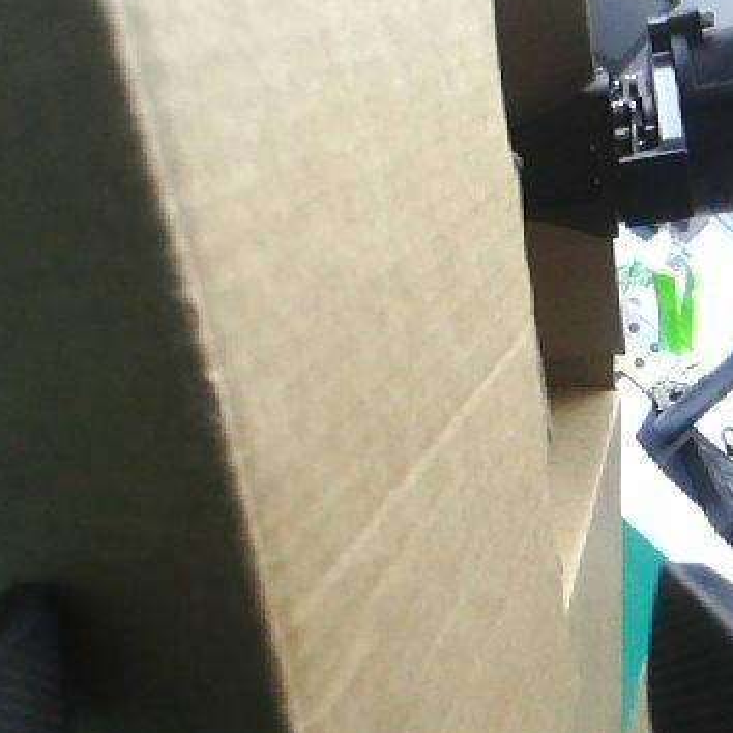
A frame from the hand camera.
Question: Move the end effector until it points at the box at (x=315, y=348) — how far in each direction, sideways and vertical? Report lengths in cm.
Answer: Left 0.5 centimeters, then up 3.3 centimeters

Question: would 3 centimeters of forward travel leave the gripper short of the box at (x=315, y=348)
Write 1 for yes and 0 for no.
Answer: 0

